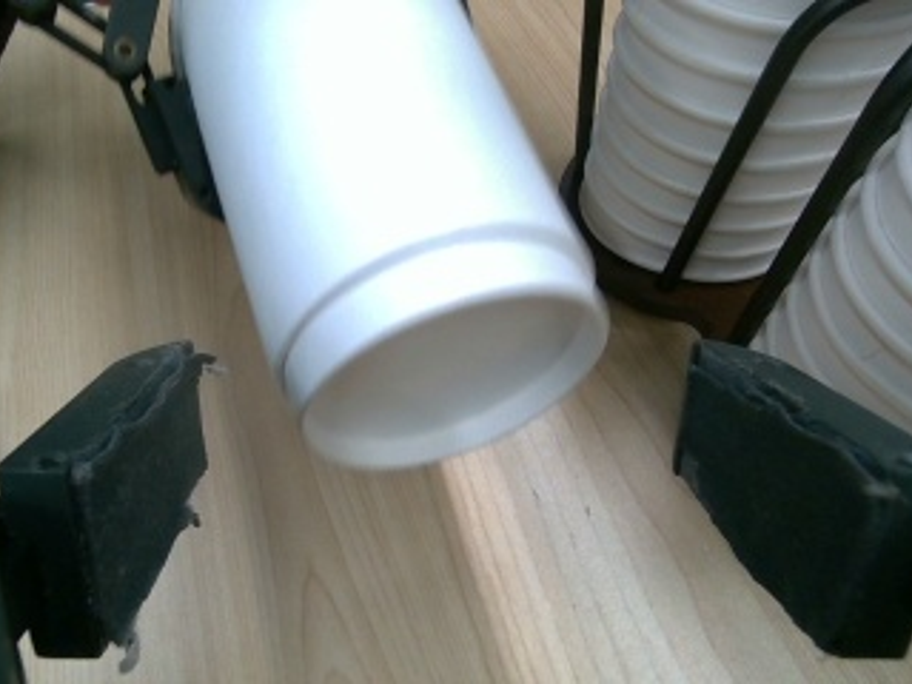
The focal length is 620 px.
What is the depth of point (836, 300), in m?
0.15
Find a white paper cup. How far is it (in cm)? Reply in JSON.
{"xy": [414, 255], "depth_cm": 9.4}
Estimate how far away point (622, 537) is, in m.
0.20
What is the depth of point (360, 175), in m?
0.10
